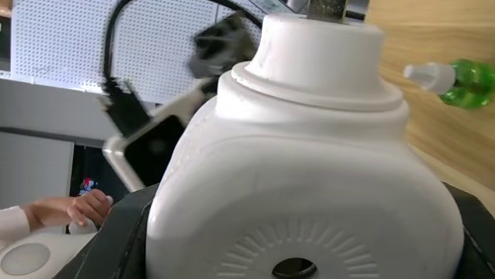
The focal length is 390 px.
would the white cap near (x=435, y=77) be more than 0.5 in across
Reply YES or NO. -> YES
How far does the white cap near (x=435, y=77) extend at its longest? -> 1.9 in
